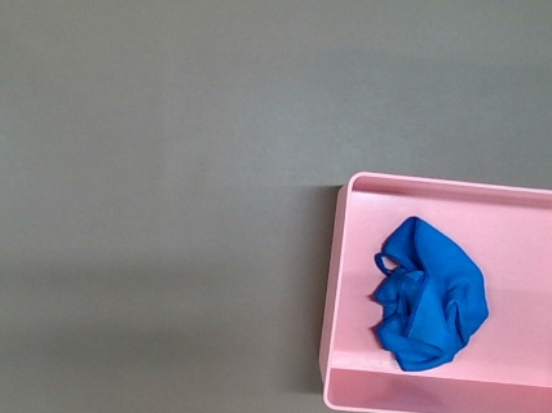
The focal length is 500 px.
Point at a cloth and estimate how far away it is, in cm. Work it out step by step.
Position in the image: (431, 296)
Edges: (377, 254), (467, 343)
Size in the image = √((467 − 377)² + (343 − 254)²) = 127 px
Actual size ≈ 14.6 cm
Distance = focal length × actual size / size in the image = 500 × 14.6 / 127 = 57.5 cm
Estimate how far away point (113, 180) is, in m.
0.59
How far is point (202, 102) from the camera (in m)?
0.57
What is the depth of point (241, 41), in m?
0.56
